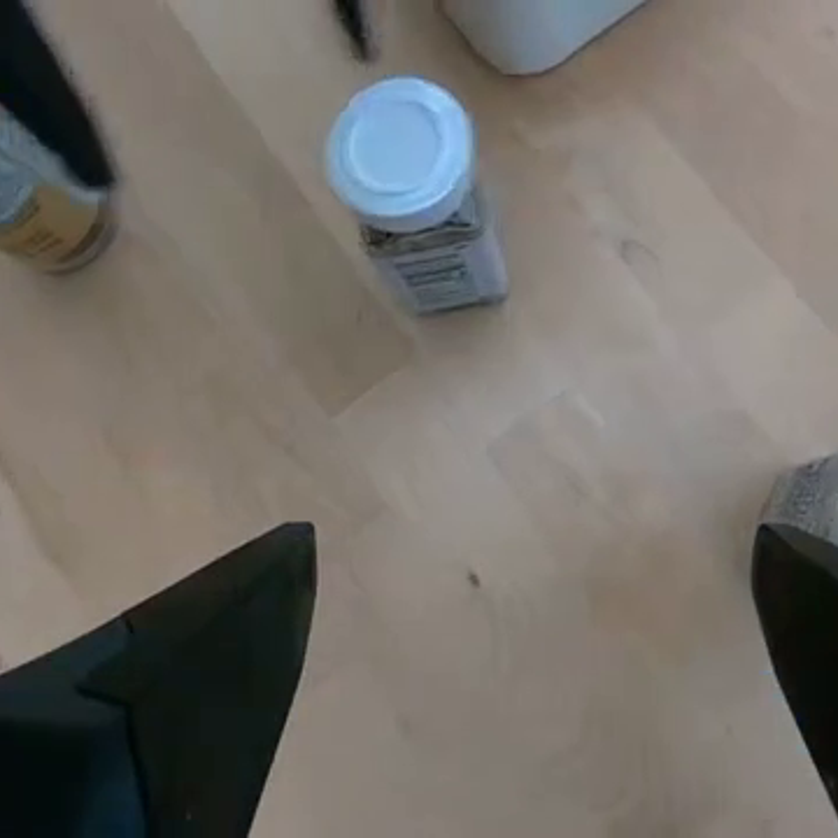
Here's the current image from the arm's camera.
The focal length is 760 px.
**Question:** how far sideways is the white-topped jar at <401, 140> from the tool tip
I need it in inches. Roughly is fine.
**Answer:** Left 1 in.

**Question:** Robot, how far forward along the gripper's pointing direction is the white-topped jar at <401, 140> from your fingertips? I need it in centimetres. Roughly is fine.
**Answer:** About 14 cm.

